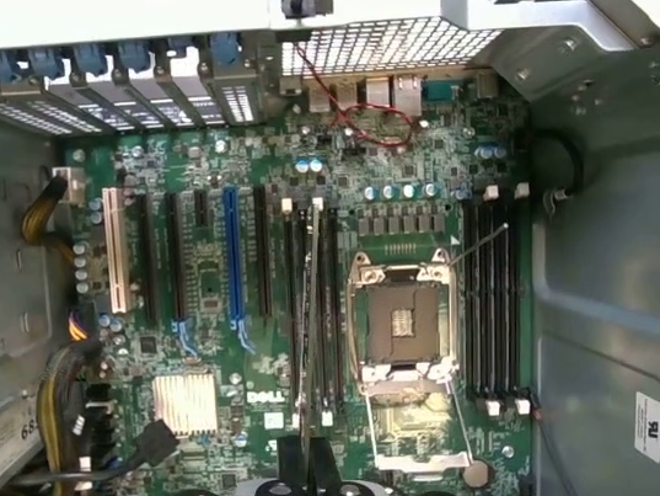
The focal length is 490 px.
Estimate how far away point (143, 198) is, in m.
0.334
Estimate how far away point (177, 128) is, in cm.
33.8
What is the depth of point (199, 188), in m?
0.342
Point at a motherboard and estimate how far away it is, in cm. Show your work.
Location: (197, 223)
Opposite edges: (78, 306), (530, 293)
Size in pixels = sqrt((530 - 78)^2 + (306 - 293)^2) = 452 px
Actual size: about 31.6 cm
Depth = focal length * actual size / size in pixels = 490 * 31.6 / 452 = 34.3 cm
